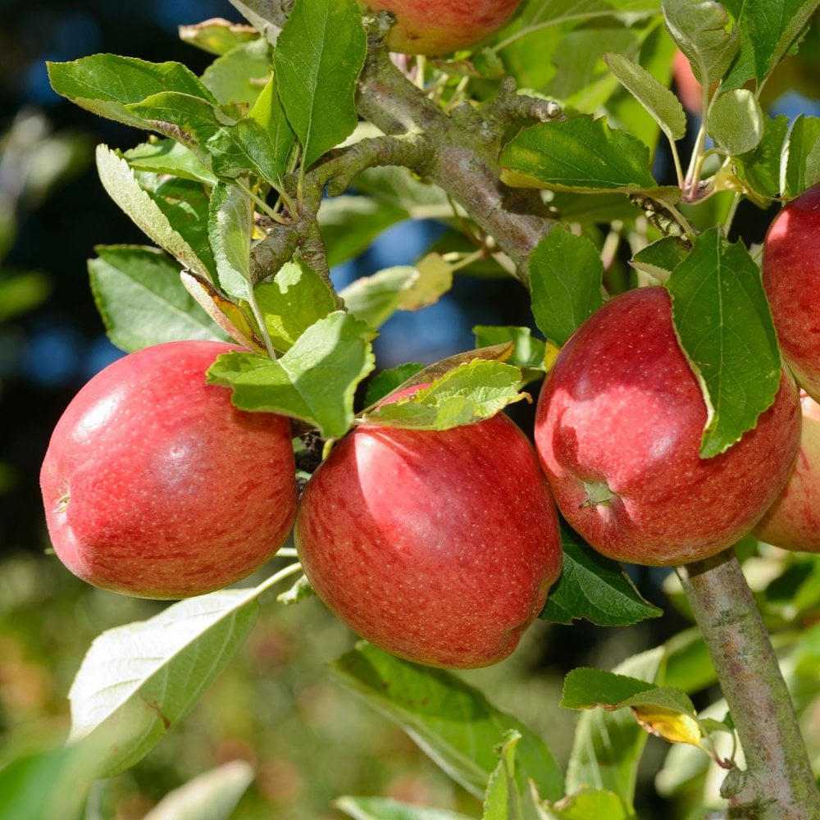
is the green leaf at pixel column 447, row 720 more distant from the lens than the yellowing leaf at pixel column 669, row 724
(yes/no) Yes.
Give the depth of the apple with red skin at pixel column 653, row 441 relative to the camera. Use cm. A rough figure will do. 36 cm.
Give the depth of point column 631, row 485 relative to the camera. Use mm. 360 mm.
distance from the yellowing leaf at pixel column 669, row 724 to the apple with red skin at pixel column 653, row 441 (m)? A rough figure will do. 0.09 m.
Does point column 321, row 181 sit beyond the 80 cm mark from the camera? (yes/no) No.
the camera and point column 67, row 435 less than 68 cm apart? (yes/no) Yes.
